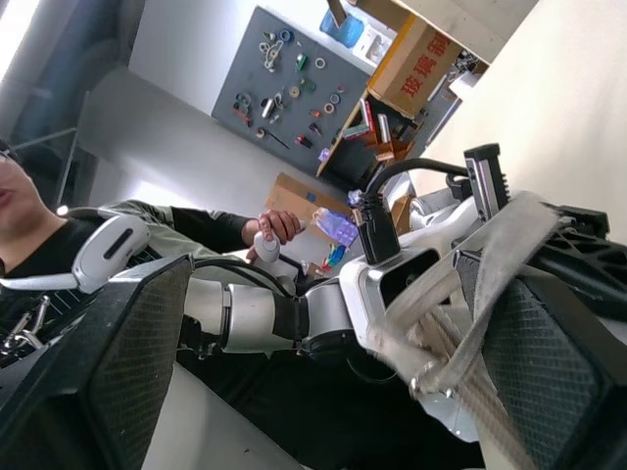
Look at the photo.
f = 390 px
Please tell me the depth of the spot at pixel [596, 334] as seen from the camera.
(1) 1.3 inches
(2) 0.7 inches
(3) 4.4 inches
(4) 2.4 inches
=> 4
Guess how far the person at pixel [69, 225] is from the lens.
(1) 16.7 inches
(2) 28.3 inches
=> 2
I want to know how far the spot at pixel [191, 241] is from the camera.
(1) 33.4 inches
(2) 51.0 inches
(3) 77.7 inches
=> 1
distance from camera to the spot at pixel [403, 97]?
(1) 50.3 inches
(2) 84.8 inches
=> 1
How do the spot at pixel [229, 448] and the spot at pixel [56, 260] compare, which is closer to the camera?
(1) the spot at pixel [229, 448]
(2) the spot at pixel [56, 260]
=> 1
